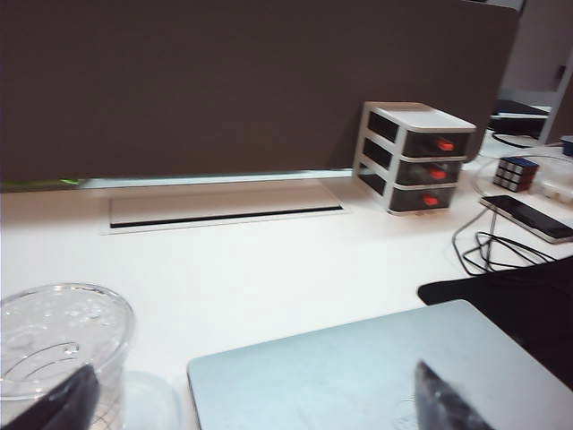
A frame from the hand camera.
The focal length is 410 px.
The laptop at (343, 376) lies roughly 11.2 inches from the fingertips.
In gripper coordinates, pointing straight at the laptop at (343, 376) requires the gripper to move down.
